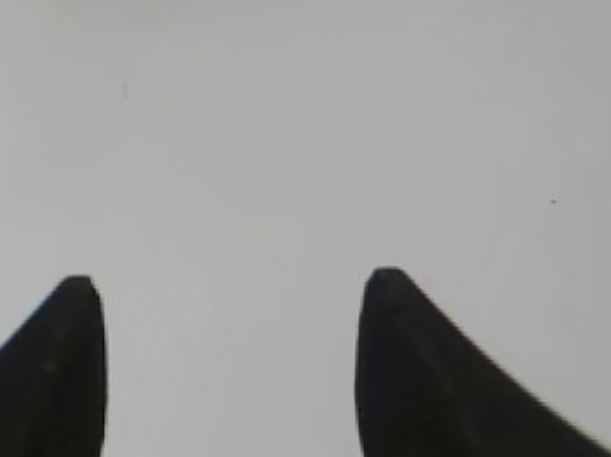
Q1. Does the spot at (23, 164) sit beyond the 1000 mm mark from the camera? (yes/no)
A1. no

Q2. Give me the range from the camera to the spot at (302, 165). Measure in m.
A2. roughly 0.414 m

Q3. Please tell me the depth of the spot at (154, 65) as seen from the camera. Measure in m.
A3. roughly 0.447 m

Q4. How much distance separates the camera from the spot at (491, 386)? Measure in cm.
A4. roughly 9.1 cm

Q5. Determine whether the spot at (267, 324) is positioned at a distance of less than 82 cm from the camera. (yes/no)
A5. yes

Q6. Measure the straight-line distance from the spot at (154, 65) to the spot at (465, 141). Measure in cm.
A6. roughly 16.7 cm

